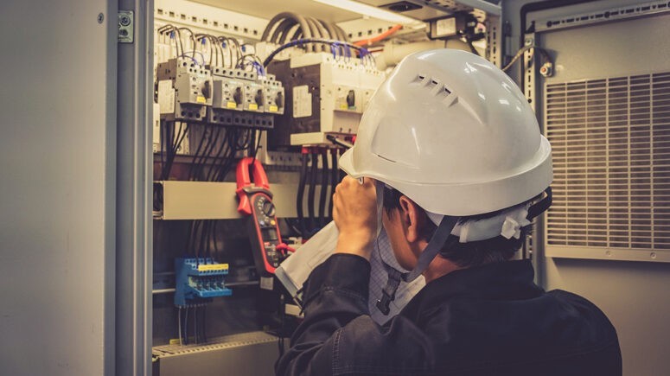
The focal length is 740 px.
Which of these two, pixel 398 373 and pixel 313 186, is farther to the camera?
pixel 313 186

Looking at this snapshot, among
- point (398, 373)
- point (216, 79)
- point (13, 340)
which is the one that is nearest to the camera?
point (398, 373)

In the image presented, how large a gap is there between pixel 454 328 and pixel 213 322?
1.87 m

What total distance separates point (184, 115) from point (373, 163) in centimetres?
125

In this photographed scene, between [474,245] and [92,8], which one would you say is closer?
[474,245]

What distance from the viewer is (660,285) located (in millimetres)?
2443

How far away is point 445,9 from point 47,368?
185 cm

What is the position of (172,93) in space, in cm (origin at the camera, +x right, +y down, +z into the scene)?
(-57, -33, 260)

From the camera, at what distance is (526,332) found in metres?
1.33

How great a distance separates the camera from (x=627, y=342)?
250 cm

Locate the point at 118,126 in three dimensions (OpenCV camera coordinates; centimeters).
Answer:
(-52, -15, 179)

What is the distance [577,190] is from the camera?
8.46 feet

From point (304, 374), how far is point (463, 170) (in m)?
0.49

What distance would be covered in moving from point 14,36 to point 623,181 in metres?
1.90

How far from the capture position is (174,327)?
9.45 ft

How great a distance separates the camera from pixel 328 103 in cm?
286

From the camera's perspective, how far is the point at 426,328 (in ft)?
4.46

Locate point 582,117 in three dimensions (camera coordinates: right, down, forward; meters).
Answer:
(0.86, -0.25, 2.58)

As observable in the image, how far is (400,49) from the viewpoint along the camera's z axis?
322 cm

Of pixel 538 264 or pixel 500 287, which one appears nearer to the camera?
pixel 500 287

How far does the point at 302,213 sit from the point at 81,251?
53.3 inches

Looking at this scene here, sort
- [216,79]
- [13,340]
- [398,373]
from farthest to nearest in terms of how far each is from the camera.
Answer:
[216,79] → [13,340] → [398,373]

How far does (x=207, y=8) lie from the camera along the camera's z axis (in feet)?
10.1
